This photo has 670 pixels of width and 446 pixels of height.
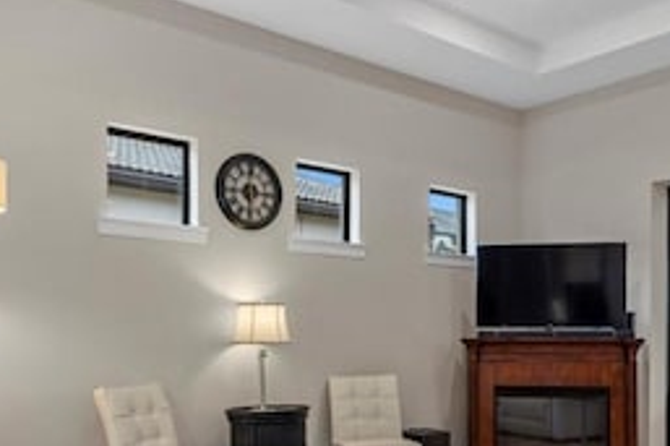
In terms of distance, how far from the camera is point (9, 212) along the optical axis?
3.89 m

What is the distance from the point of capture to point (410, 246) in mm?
5806

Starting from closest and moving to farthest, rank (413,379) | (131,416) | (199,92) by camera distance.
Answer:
(131,416)
(199,92)
(413,379)

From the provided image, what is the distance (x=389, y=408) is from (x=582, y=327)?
179 cm

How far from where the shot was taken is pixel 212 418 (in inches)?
175

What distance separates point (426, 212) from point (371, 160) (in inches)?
27.3

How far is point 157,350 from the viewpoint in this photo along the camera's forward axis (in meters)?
4.30

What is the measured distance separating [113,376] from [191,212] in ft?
3.84

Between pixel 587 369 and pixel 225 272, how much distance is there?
9.69 feet

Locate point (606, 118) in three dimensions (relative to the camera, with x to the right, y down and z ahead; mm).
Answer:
(2317, -839, 6190)

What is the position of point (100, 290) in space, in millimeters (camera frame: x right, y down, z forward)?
(-1377, 422, 4140)

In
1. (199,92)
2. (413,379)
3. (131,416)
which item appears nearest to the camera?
(131,416)

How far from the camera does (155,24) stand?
15.2 feet

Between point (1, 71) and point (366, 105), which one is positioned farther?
point (366, 105)

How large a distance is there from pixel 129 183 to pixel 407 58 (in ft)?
7.74

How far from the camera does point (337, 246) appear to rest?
5274mm

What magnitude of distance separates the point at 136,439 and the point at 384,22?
313cm

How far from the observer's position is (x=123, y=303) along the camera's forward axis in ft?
13.8

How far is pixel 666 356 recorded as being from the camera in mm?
5775

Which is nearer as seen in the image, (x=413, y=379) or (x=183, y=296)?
(x=183, y=296)

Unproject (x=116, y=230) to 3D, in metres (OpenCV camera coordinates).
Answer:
(-1.30, 0.08, 4.25)

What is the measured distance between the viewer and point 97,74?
14.2 ft

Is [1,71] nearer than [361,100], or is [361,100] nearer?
[1,71]
